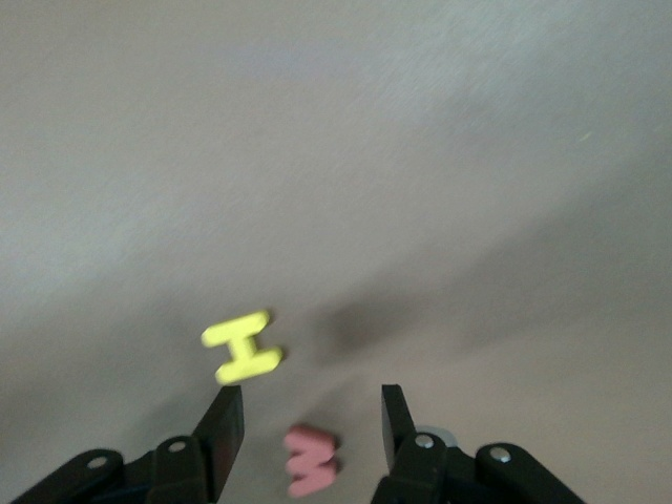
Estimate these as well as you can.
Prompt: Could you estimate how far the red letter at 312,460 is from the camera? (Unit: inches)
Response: 8.3 inches.

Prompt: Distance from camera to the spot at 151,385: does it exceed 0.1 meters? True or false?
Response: True.

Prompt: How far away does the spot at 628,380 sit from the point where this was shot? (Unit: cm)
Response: 20.0 centimeters.

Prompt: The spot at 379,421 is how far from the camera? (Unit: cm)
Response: 21.0 centimeters.

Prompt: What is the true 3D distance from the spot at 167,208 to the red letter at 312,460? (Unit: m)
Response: 0.148 meters.

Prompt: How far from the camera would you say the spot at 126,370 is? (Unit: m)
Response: 0.212 meters.

